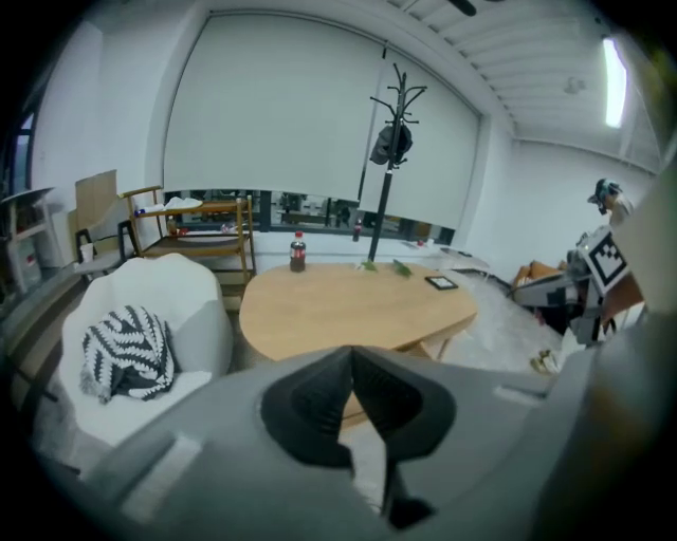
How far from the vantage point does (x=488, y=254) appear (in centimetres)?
249.1

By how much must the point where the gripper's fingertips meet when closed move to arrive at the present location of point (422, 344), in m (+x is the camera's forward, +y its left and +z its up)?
(0.298, -0.205, -0.175)

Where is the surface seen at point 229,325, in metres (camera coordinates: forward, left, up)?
(0.503, 0.451, -0.229)

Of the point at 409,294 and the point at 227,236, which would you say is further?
the point at 227,236

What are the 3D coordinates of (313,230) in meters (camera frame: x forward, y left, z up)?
(1.532, 0.339, 0.344)

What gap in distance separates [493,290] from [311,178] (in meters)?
2.960

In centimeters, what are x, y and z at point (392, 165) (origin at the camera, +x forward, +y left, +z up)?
(90.0, -28.4, 64.0)

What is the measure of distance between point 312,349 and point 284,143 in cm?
139.8

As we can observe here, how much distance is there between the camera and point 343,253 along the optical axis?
4.585ft

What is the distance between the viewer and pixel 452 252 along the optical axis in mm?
1675

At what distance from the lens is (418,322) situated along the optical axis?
449 mm

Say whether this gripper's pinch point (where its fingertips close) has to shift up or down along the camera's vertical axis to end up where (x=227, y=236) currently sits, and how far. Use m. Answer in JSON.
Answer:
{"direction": "up", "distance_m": 0.250}

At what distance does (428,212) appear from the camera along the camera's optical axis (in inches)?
71.49

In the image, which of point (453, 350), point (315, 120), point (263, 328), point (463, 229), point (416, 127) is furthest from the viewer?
point (463, 229)

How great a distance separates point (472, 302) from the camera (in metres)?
0.612

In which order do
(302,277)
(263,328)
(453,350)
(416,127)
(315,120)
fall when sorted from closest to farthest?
(263,328), (302,277), (453,350), (315,120), (416,127)

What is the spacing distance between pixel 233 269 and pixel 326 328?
3.271 feet

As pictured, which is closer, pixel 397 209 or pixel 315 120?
pixel 315 120

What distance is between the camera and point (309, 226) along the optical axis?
1.555 metres

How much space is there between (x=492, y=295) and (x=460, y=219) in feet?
4.025

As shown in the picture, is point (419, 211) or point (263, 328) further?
point (419, 211)

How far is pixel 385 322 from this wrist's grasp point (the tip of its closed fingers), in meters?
0.355

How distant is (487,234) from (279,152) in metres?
3.168

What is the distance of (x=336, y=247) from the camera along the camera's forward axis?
1.365m

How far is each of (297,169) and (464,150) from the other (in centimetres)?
218.8

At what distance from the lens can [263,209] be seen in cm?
121.5

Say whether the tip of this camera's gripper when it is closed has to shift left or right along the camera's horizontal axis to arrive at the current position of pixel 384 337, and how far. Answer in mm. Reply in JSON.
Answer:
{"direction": "right", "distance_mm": 84}
